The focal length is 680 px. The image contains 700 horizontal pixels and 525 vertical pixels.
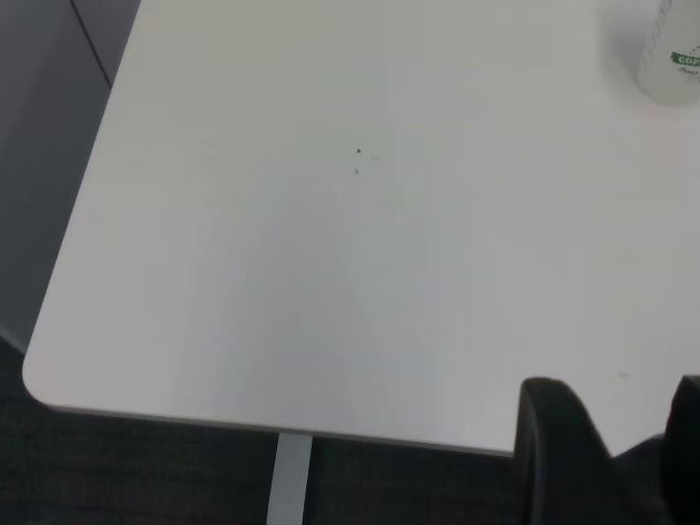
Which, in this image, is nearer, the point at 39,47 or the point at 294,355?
the point at 294,355

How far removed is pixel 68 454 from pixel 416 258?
1.04 m

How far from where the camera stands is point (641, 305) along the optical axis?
0.50 metres

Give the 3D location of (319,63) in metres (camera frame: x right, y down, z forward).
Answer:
(-0.026, -0.175, 0.606)

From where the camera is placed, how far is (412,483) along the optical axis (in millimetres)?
1259

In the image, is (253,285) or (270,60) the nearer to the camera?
(253,285)

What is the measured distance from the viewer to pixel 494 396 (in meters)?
0.47

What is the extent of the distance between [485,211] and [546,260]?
0.06 m

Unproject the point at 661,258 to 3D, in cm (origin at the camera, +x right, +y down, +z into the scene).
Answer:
(23.7, -0.3, 51.8)

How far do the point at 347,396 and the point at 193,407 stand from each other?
0.352ft

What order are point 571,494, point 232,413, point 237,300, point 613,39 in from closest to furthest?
point 571,494 → point 232,413 → point 237,300 → point 613,39

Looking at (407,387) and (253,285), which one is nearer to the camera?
(407,387)

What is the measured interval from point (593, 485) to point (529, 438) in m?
0.03

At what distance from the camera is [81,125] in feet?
3.60

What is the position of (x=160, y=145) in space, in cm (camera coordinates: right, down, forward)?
(-15.6, -9.7, 57.1)

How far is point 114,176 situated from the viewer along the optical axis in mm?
558

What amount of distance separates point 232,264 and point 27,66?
23.78 inches

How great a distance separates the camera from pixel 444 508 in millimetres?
1238

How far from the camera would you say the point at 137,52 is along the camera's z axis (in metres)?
0.61

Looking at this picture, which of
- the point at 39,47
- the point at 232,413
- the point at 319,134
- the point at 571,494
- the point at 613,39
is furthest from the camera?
the point at 39,47

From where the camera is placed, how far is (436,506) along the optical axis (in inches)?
48.84

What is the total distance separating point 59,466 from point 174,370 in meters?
0.96

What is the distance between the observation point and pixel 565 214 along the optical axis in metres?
0.54
